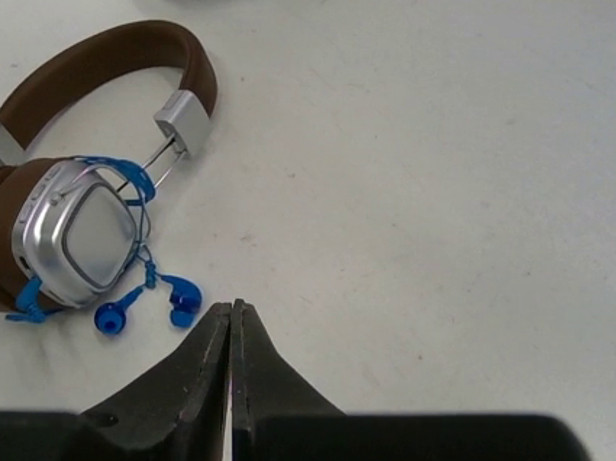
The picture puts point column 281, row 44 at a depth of 38.8 cm.
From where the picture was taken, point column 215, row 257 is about 30.7 cm away.
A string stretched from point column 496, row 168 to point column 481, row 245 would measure 4.5 cm.
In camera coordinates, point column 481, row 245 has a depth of 27.3 cm.
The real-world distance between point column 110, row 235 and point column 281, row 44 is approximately 18.3 cm.
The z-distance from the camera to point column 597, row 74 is 31.0 cm.
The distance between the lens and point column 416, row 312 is 26.2 cm.
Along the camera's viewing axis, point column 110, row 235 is 28.8 cm out.
